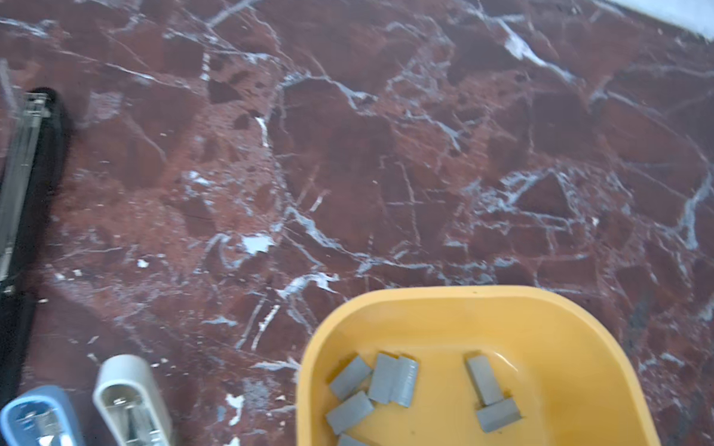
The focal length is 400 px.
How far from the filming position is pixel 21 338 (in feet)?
0.700

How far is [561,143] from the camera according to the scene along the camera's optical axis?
1.197 ft

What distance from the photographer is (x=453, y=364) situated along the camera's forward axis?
0.258 meters

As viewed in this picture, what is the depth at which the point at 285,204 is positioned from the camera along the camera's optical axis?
0.964ft

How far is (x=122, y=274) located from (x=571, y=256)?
0.316 metres

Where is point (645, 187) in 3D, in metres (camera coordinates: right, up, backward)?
(0.222, 0.023, -0.359)

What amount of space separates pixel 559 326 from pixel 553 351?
0.023 m

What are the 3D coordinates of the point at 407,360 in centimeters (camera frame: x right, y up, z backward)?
(2.9, -8.0, -24.8)

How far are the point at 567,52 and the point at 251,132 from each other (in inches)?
11.68

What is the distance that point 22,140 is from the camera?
9.76 inches

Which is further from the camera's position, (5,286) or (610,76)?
(610,76)

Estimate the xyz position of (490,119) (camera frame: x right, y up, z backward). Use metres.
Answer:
(0.106, 0.077, -0.364)

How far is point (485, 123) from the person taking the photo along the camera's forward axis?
1.185ft

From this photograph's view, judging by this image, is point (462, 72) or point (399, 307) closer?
point (399, 307)

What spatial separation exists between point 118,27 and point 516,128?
34.6cm

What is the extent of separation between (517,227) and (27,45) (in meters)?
0.416

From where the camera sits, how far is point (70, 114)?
295 millimetres

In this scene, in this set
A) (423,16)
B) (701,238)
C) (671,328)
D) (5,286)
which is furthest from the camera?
(423,16)

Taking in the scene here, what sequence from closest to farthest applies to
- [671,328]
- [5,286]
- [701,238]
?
[5,286] < [671,328] < [701,238]

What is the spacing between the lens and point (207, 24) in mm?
360

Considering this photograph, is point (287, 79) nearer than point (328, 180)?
No

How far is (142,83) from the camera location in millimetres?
320

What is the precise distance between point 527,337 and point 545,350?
12 millimetres
